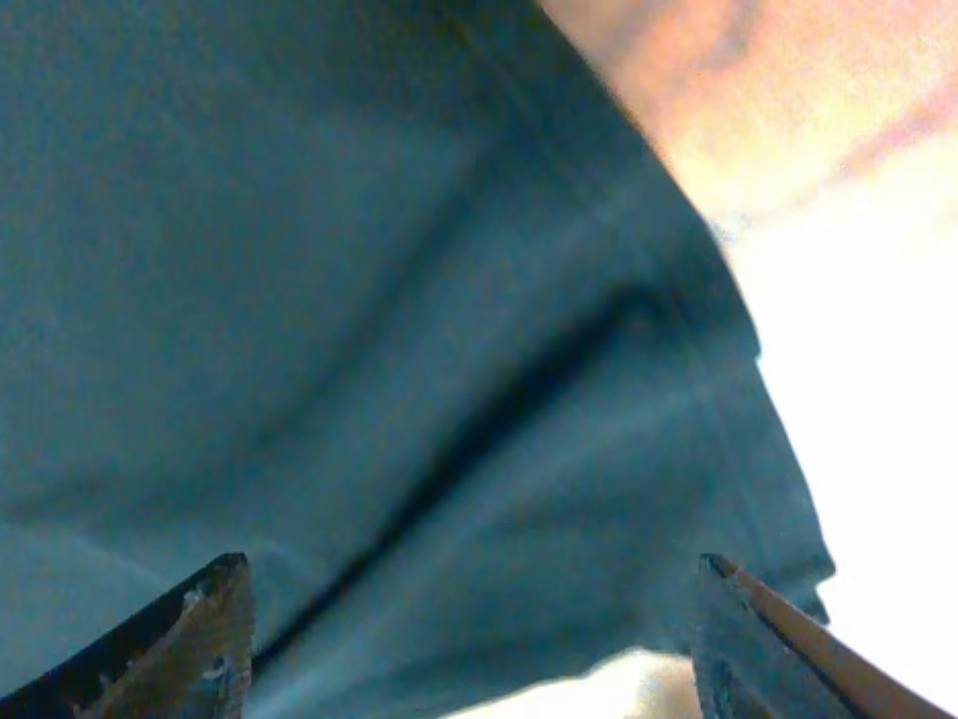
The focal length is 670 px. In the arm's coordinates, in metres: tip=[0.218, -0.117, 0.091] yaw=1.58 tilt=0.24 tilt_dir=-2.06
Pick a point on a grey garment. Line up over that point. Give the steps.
Grey garment: pixel (282, 303)
Going straight down, the gripper lands at: (547, 376)
Gap right in the image ≈ -0.082 m
Gap up in the image ≈ 0.017 m
Image right, in the arm's axes = (cos(yaw), sin(yaw)) = (cos(1.58), sin(1.58)) = (-0.009, 1.000)
Image up, in the arm's axes = (-sin(yaw), cos(yaw)) = (-1.000, -0.009)
Move = gap right × image right + gap up × image up = -0.082 × (-0.009, 1.000) + 0.017 × (-1.000, -0.009) = (-0.016, -0.082) m
Target = tip + move = (0.218, -0.117) + (-0.016, -0.082) = (0.202, -0.199) m
Length of the move = √((-0.016)² + (-0.082)²) = 0.084 m
Lined up already (within 0.02 m)? 0.084 ≥ 0.02, so no
